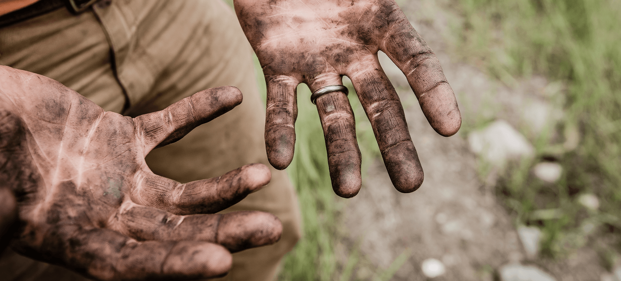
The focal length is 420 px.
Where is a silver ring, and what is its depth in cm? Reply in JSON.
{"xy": [328, 91], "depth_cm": 23.6}
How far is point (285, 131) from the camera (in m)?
0.214
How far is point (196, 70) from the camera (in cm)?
28.2
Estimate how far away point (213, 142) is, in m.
0.289
